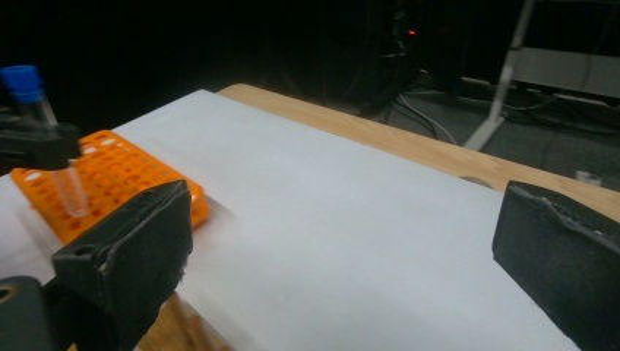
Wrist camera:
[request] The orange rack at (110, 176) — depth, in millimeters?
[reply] 364
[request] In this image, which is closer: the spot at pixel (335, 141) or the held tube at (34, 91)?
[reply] held tube at (34, 91)
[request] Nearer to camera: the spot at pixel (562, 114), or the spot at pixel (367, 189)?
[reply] spot at pixel (367, 189)
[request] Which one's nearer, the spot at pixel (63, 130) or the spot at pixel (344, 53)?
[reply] spot at pixel (63, 130)
